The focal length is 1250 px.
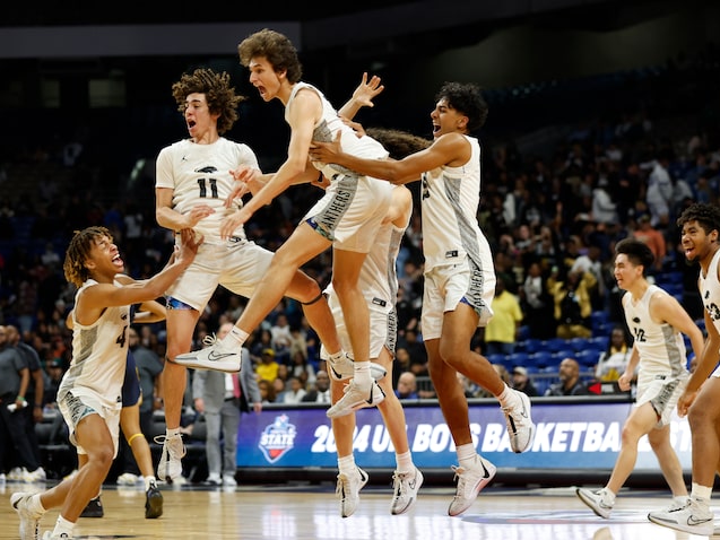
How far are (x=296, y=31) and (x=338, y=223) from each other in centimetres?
2324

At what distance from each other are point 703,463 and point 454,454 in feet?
20.7

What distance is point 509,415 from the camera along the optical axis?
28.1 ft

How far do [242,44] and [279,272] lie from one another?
1508 mm

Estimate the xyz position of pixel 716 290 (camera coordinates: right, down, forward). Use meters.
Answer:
(2.50, 0.15, 8.87)

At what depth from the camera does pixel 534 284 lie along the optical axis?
63.4 feet

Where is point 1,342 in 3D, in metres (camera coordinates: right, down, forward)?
(-4.83, 0.98, 16.73)

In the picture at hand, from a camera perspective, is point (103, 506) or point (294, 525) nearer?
point (294, 525)

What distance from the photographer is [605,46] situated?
30.3m

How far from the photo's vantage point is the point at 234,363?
7.75 meters

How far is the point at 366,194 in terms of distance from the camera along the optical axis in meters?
8.11

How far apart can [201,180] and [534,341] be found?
1074 centimetres

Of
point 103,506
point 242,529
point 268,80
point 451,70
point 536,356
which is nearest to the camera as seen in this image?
point 268,80

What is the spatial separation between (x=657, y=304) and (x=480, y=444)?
4579 millimetres

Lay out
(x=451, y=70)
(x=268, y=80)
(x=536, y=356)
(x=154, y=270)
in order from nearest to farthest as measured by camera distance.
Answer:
1. (x=268, y=80)
2. (x=536, y=356)
3. (x=154, y=270)
4. (x=451, y=70)

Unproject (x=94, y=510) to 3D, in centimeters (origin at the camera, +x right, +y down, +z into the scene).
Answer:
(-239, 216, 1117)

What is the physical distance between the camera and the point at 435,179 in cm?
842

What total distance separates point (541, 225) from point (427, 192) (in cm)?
1292

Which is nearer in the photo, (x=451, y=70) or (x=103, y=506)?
(x=103, y=506)

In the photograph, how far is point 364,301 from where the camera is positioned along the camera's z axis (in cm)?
835

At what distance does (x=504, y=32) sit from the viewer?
3173 centimetres

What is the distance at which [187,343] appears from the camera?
8719 millimetres

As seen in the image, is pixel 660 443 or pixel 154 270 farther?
pixel 154 270
